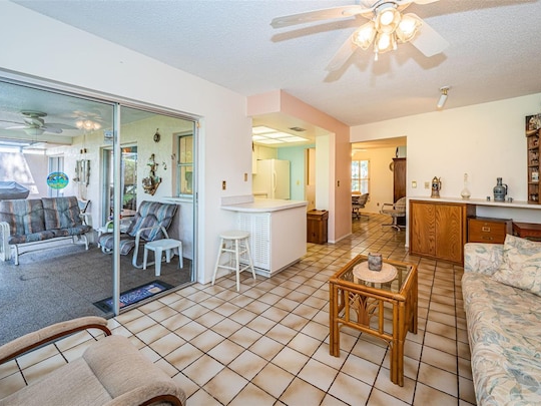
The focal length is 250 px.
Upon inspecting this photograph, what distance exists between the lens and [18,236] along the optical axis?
237 centimetres

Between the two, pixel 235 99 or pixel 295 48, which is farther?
pixel 235 99

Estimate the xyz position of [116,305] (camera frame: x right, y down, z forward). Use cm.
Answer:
(-151, 100, 241)

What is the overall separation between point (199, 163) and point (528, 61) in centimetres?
374

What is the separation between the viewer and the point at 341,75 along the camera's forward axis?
297 centimetres

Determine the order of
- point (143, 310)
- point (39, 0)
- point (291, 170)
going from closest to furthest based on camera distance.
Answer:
point (39, 0) → point (143, 310) → point (291, 170)

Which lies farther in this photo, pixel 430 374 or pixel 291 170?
pixel 291 170

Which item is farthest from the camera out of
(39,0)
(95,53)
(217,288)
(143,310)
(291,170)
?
(291,170)

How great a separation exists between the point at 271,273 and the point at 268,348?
1.40 metres

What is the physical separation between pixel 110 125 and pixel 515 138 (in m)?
5.49

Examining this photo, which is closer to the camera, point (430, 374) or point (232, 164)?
point (430, 374)

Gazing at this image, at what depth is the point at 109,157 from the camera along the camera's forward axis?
8.40 ft

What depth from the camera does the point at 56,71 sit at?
191 cm

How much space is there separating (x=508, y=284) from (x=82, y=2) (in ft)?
12.5

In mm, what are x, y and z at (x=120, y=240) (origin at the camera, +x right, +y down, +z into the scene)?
(-1541, 381, 2529)

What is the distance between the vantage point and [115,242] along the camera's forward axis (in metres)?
2.44

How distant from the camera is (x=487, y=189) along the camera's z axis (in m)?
4.18

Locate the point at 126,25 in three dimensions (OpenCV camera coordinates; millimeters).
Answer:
(-1171, -1437, 2004)

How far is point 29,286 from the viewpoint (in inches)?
104

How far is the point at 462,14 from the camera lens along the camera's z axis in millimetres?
1926

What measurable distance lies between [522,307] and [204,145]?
321 centimetres

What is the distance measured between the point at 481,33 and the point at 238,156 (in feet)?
9.15

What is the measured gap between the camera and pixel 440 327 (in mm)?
2258
